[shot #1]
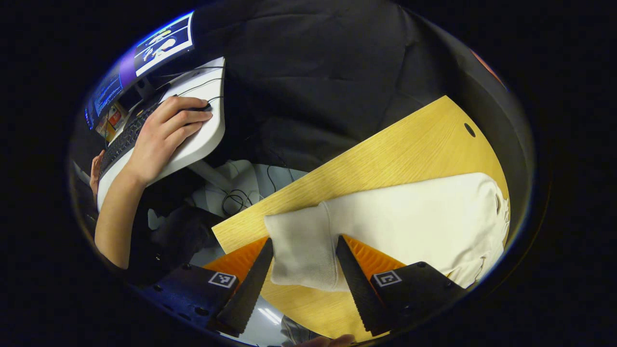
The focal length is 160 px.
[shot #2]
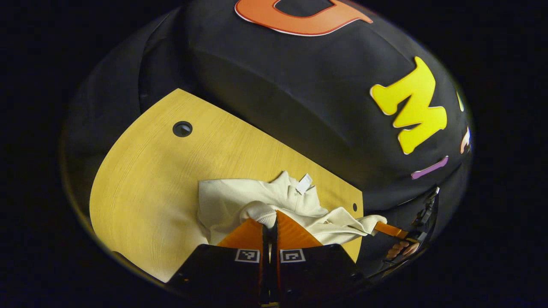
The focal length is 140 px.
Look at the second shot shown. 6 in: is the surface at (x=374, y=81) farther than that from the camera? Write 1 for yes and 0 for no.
1
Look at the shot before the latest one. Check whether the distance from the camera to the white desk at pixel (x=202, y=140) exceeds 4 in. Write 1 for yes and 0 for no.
1
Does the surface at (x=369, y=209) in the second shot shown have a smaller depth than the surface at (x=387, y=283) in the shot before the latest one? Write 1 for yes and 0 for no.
0
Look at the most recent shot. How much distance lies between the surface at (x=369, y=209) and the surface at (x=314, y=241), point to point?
38.0 in.
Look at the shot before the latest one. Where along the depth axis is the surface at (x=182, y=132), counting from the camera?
5.8 in.
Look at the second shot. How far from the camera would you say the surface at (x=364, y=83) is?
8.9 in.
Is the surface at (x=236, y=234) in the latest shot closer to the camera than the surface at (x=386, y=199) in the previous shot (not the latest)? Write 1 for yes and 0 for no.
1
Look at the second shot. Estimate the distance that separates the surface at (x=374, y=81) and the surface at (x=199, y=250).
16.6 in.
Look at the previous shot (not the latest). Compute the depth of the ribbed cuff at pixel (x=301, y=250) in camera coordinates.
5.2 in.
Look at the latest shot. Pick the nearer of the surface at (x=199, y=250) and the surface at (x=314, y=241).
The surface at (x=199, y=250).
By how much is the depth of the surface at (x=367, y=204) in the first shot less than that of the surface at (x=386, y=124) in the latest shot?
5.1 in.
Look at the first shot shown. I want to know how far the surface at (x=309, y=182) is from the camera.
6.6 in.
